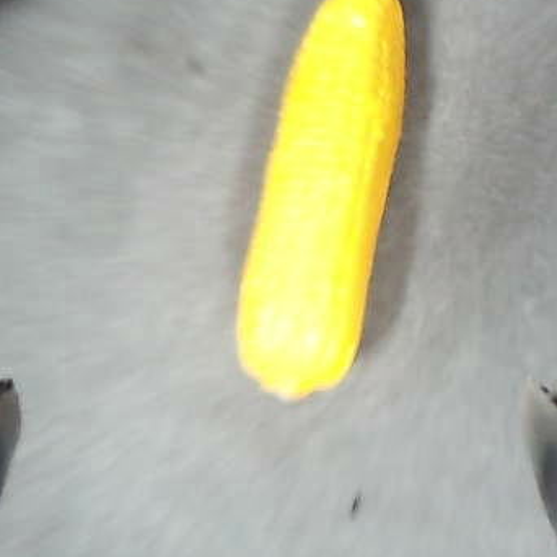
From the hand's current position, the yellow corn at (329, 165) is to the right.
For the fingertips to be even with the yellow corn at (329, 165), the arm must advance 107mm.
